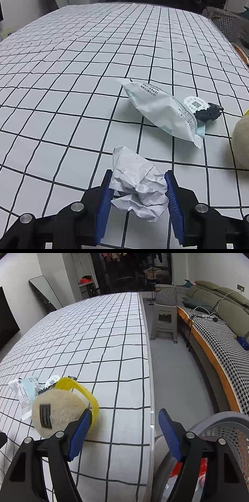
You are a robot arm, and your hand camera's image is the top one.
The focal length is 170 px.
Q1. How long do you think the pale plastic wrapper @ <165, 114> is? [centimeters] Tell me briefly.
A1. around 11.0 cm

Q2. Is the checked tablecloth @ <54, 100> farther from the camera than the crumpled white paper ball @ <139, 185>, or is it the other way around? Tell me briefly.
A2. Farther: the checked tablecloth

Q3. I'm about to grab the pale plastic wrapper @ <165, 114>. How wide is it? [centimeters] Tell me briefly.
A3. The pale plastic wrapper @ <165, 114>: about 3.5 cm.

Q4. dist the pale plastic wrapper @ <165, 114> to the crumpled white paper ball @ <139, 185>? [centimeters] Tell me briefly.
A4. Somewhere around 9.2 cm.

